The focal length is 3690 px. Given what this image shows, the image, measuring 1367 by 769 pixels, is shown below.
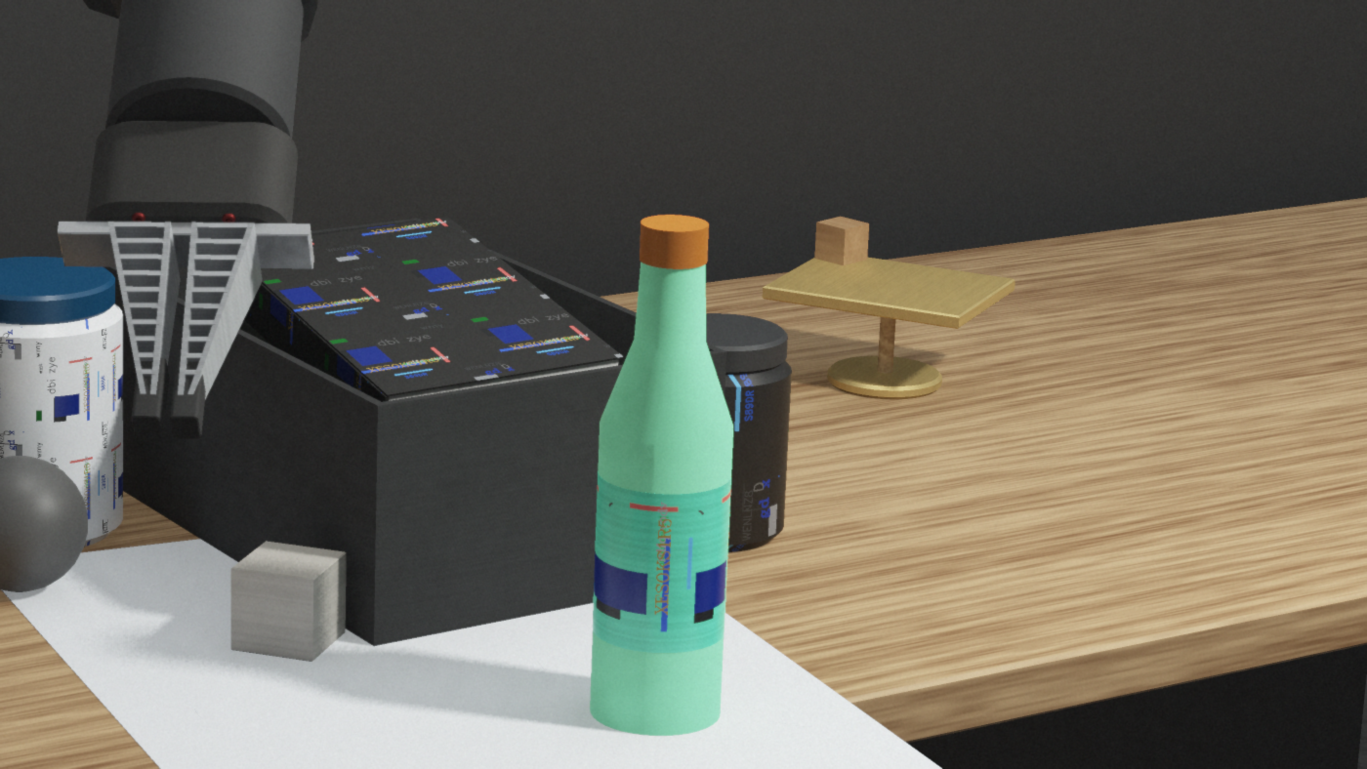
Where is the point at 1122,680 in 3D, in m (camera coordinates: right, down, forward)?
(0.215, 0.145, 1.813)

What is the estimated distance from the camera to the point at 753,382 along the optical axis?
1884 millimetres

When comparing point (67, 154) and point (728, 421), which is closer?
point (728, 421)

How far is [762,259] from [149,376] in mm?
1204

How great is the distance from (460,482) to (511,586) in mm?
66

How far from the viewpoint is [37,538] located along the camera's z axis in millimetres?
1778

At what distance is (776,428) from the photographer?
6.238 feet

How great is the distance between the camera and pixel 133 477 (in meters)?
1.955

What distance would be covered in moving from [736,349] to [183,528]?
0.994 ft

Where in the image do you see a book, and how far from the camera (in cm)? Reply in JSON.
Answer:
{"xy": [419, 314], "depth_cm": 186.4}

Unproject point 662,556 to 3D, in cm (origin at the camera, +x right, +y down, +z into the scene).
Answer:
(-0.9, 7.7, 164.1)

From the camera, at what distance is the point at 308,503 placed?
1796 mm

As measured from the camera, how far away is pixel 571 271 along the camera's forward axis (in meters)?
2.448

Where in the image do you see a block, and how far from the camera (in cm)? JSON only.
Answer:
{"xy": [842, 240], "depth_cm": 223.0}

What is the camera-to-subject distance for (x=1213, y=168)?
2735 millimetres

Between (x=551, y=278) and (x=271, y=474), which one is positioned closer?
(x=271, y=474)

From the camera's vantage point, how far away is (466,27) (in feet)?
7.726

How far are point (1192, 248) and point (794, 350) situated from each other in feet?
1.350

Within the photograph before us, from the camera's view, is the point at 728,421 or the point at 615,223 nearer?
the point at 728,421
